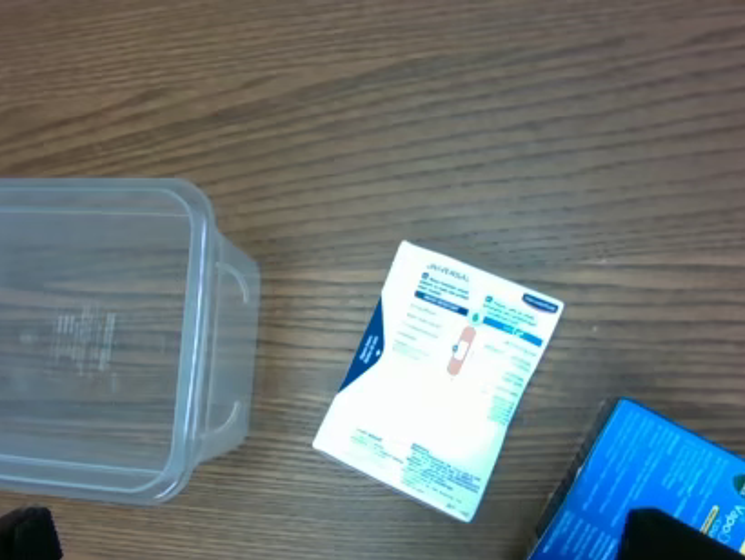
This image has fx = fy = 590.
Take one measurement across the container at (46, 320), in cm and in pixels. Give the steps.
Physical size ≈ 13.5 cm
Edges: (6, 180), (6, 488)
Size in the image = 488 - 180 = 308 px
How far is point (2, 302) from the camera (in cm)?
37.2
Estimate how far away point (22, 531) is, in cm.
8.6
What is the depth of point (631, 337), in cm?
28.8
